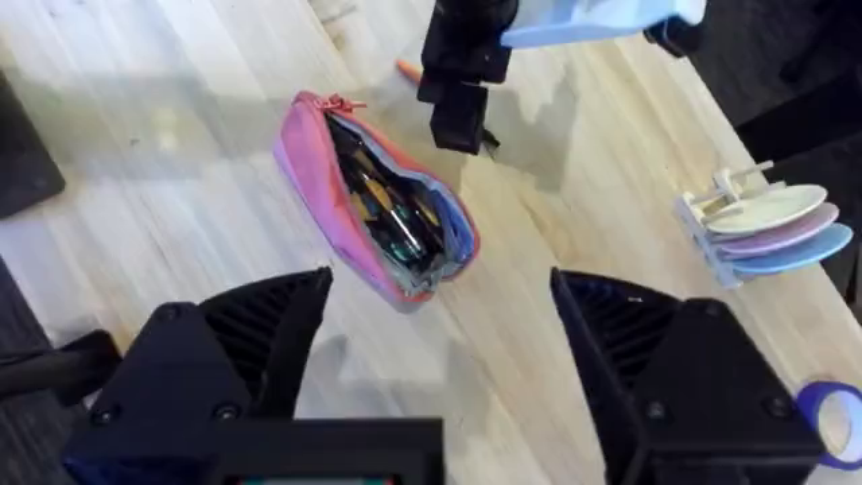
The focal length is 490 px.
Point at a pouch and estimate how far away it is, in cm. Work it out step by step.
Pixel: (317, 170)
Opposite edges: (287, 114), (451, 278)
Apparent size = sqrt((451 - 287)^2 + (278 - 114)^2) = 232 px
Physical size: about 21.8 cm
Distance = focal length * physical size / apparent size = 490 * 21.8 / 232 = 46.0 cm
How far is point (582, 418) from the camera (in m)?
0.521
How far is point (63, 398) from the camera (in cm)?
41.3
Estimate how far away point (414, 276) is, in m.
0.469
